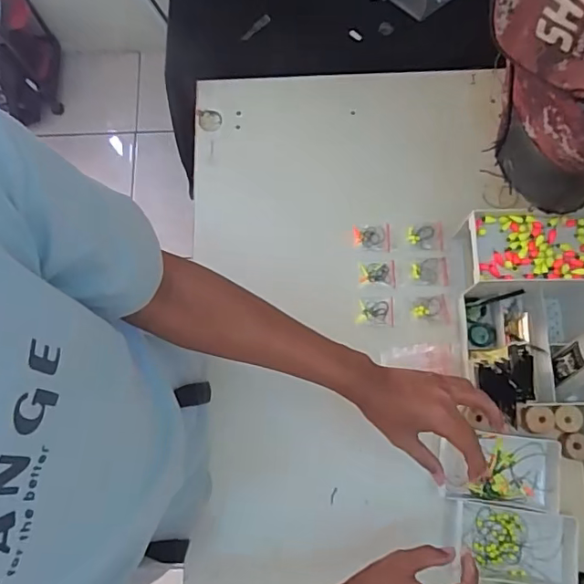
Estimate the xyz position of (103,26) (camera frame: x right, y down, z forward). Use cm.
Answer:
(-51.0, -72.0, 139.4)

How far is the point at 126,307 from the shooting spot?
0.385 m

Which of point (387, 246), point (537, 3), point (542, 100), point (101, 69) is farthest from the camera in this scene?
point (101, 69)

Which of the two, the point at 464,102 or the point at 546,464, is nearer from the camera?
the point at 546,464

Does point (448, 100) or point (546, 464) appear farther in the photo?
point (448, 100)

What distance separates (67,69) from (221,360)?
125.1cm

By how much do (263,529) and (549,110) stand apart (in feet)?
1.848

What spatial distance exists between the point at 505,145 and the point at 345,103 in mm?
265

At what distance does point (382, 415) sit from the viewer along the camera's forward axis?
503mm

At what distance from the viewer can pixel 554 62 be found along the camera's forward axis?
1.428ft

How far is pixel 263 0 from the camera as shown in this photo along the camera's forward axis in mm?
782

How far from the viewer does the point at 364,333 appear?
679 millimetres

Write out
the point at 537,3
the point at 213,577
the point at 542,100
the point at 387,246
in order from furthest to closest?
the point at 387,246
the point at 213,577
the point at 542,100
the point at 537,3

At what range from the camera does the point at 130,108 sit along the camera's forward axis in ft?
4.932

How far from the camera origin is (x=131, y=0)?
1.266m

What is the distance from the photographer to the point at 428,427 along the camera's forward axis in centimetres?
48.6

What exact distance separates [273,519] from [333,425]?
137 millimetres

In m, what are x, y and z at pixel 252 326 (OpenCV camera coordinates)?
(-0.036, 0.031, 0.467)

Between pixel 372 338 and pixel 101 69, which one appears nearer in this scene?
pixel 372 338

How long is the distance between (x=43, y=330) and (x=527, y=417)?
0.573m

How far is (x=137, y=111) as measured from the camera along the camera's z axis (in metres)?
1.497

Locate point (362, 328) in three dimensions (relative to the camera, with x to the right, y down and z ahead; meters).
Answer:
(0.094, 0.048, 0.682)

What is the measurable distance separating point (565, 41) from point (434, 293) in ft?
1.115
